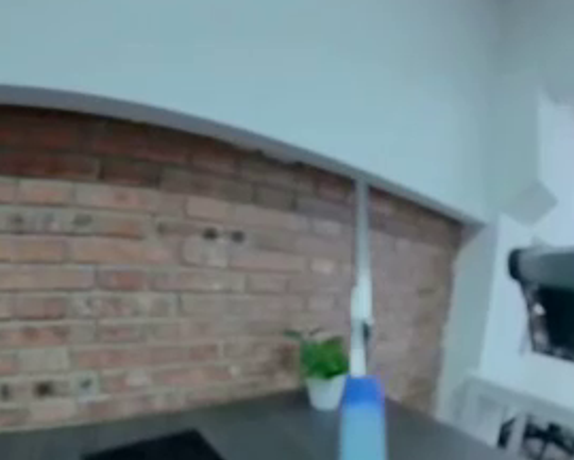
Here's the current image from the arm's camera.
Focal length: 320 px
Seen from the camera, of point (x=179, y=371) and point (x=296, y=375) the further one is point (x=296, y=375).
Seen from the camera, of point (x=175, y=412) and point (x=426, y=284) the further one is point (x=426, y=284).
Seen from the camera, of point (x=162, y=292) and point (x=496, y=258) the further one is point (x=496, y=258).
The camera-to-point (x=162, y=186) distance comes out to 0.73 m.
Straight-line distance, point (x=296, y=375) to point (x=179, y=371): 0.34 m.
